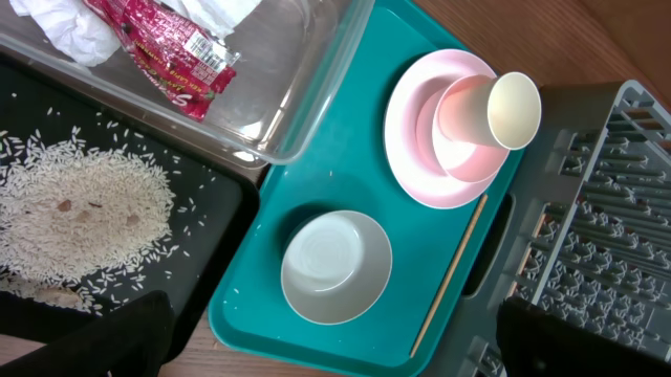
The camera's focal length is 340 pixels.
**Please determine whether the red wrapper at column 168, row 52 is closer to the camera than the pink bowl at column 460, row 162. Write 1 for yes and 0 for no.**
1

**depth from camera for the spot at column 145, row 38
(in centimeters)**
around 24.6 centimeters

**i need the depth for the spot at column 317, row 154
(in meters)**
around 0.364 meters

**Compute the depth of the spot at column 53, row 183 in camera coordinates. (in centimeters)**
around 27.9 centimeters

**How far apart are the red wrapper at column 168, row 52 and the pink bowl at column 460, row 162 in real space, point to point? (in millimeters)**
around 324 millimeters

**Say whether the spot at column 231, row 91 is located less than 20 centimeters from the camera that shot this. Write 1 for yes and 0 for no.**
0

